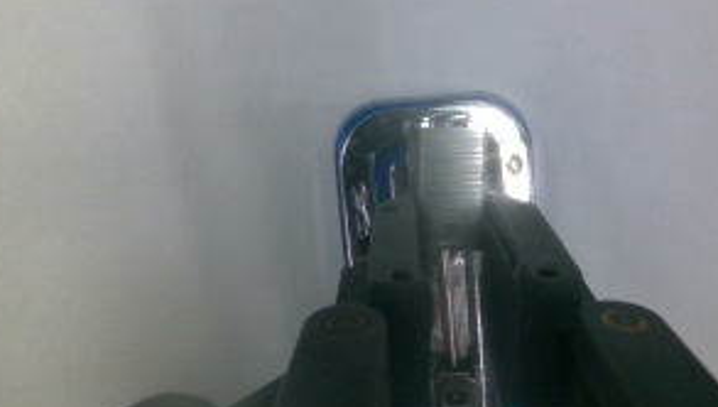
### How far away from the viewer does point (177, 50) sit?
It's roughly 16.5 cm from the lens.

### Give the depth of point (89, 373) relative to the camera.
17.7 cm.

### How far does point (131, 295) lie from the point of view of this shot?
Maybe 17.3 cm.

